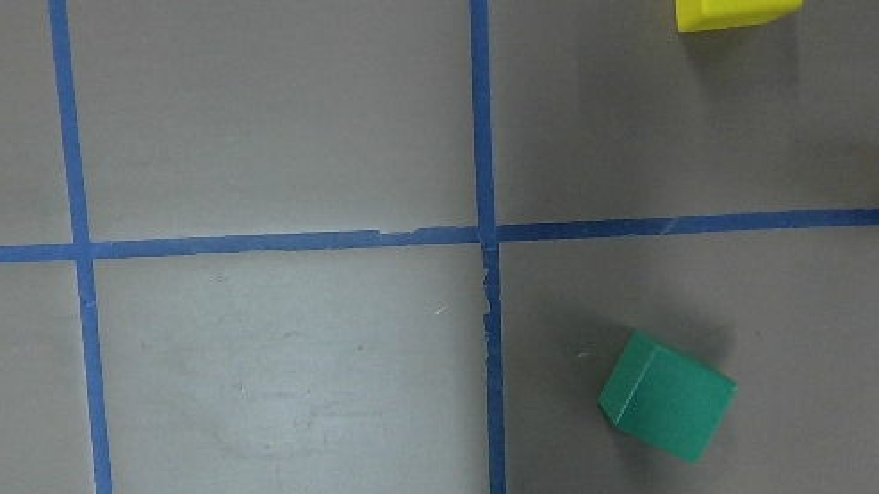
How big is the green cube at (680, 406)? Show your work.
Real span ~ 6.1 cm
Opposite edges: (614, 371), (717, 425)
Span in the image = sqrt((717 - 614)**2 + (425 - 371)**2) = 116 px
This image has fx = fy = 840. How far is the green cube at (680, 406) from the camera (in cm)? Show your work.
Distance from the camera = focal length * real span / span in the image = 840 * 6.1 / 116 = 44.2 cm
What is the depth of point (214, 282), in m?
0.495
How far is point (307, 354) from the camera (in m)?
0.500
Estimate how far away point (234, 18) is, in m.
0.470
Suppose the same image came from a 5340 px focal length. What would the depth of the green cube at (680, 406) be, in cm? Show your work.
Distance from the camera = focal length * real span / span in the image = 5340 * 6.1 / 116 = 280.8 cm
